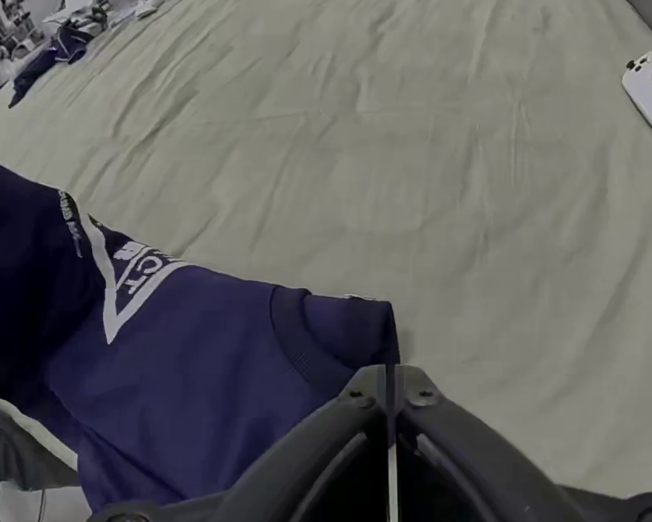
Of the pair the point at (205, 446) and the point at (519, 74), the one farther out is the point at (519, 74).
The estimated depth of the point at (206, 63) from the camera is 55 cm.
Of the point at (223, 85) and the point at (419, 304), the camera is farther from the point at (223, 85).
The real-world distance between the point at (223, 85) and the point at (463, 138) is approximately 35 cm.
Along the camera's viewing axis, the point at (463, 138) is 34 cm out.
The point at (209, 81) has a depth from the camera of 52 cm.
